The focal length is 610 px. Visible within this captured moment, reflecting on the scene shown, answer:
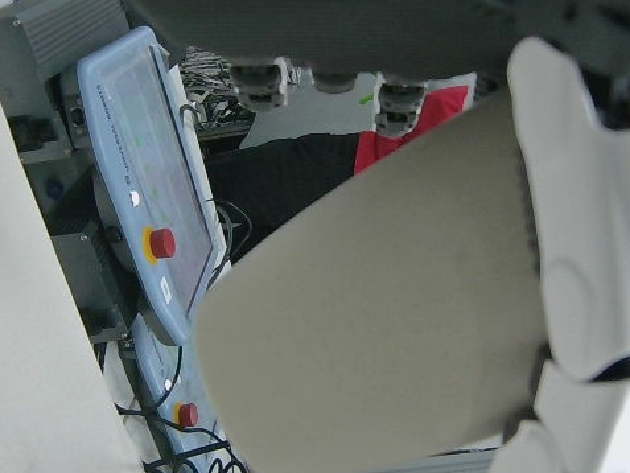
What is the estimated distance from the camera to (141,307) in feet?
1.99

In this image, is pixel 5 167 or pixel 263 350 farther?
pixel 5 167

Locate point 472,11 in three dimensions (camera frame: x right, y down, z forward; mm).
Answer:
(20, -29, 78)

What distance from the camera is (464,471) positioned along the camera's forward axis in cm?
49.4

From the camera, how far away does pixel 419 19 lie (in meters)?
0.08

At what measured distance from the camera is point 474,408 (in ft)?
0.36

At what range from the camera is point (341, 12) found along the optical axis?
0.08m

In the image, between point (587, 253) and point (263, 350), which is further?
point (263, 350)

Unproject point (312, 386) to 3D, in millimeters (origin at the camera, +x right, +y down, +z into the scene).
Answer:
(0, 29, 121)

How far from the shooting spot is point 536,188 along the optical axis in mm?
81

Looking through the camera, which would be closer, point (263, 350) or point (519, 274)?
point (519, 274)

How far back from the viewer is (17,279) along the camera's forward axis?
0.40m

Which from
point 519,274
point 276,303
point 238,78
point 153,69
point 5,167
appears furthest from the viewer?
point 153,69

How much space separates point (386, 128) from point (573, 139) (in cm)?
10.7

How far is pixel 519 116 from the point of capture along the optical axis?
0.08 m

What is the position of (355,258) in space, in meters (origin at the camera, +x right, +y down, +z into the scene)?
(0.008, 0.004, 0.115)

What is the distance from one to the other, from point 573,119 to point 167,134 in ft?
2.15

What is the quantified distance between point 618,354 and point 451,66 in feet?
0.15

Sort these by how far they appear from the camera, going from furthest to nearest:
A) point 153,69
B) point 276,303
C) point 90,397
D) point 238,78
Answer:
point 153,69 → point 90,397 → point 238,78 → point 276,303

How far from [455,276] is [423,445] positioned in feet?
0.11

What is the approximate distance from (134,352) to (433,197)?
0.64m

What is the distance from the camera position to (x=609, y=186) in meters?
0.07
